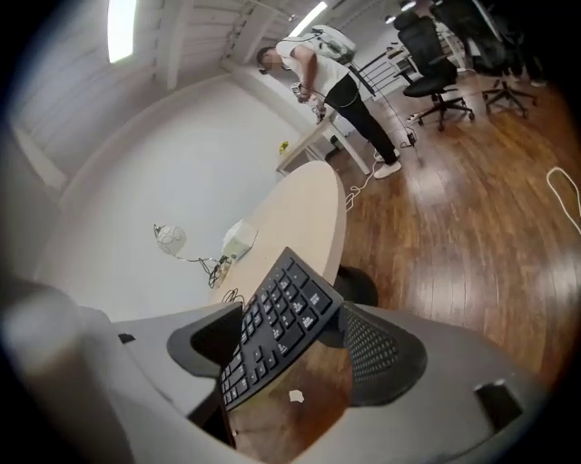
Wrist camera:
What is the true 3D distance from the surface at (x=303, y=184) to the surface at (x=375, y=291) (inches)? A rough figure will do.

The distance is about 29 in.

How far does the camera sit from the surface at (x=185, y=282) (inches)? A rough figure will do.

Roughly 41 in.

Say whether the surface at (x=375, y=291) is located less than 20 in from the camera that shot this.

No

